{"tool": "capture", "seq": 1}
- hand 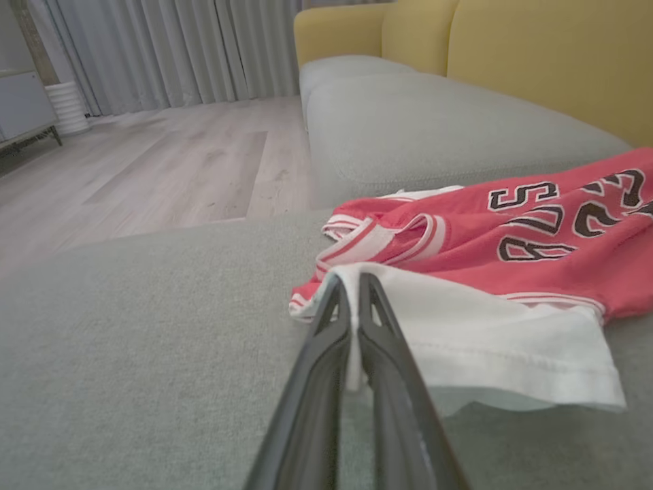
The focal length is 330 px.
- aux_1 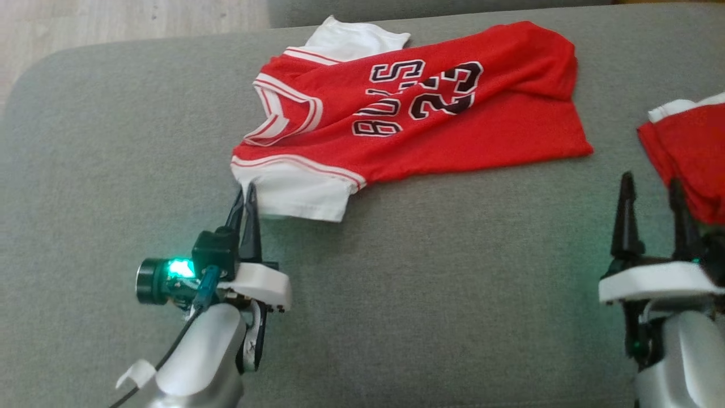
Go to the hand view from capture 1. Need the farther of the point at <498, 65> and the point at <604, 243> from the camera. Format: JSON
{"estimate": "point at <498, 65>"}

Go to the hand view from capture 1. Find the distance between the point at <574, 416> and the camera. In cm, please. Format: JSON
{"estimate_cm": 13.3}

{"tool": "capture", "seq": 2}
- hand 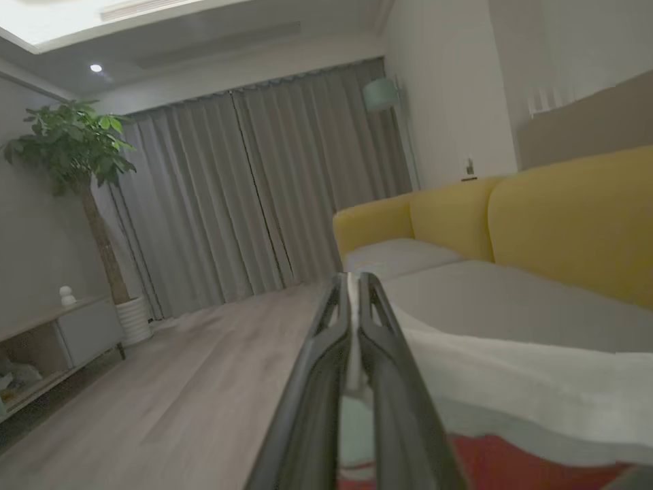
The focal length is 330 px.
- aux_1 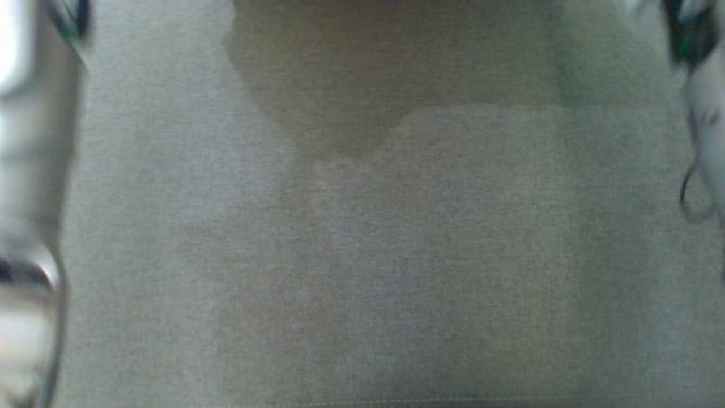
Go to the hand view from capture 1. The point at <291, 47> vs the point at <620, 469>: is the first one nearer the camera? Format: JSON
{"estimate": false}

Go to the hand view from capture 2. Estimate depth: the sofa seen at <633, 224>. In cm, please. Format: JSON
{"estimate_cm": 68.4}

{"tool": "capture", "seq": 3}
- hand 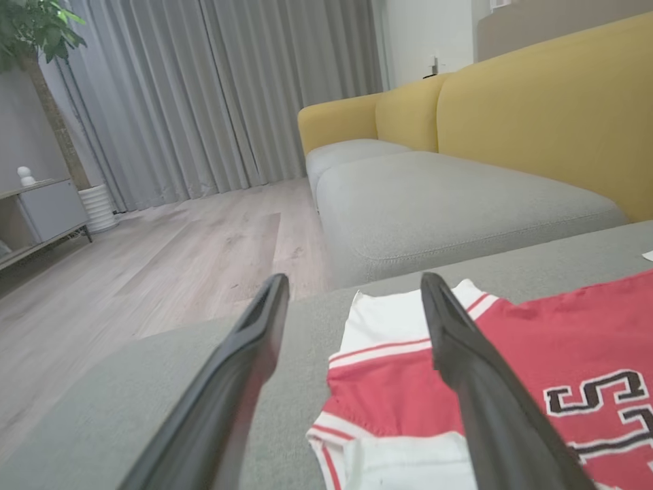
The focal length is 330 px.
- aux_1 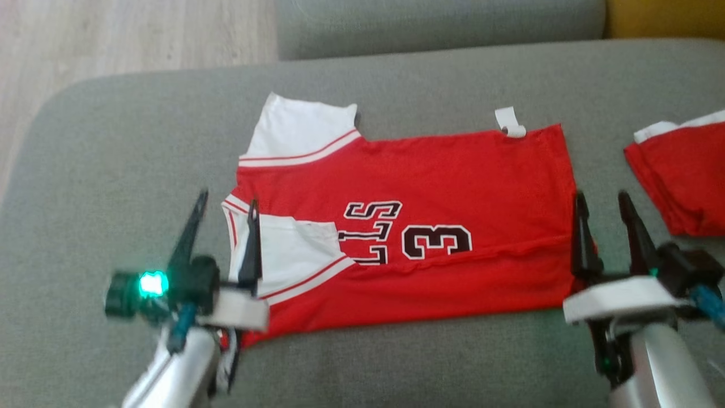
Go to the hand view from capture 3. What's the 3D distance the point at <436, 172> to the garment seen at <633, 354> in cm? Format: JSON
{"estimate_cm": 83.9}

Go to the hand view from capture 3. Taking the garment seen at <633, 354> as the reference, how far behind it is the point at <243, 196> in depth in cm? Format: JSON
{"estimate_cm": 296.2}

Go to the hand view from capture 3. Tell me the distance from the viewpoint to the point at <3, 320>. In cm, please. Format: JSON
{"estimate_cm": 152.8}

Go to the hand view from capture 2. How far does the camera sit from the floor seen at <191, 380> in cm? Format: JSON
{"estimate_cm": 177.2}

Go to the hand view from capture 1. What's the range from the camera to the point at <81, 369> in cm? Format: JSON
{"estimate_cm": 20.2}

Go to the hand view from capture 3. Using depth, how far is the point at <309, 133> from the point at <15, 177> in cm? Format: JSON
{"estimate_cm": 209.4}

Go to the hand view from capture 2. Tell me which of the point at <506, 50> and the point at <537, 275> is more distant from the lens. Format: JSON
{"estimate": "point at <506, 50>"}

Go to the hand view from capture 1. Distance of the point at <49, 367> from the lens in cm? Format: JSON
{"estimate_cm": 20.8}

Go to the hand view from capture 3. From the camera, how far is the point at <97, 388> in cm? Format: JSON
{"estimate_cm": 34.3}

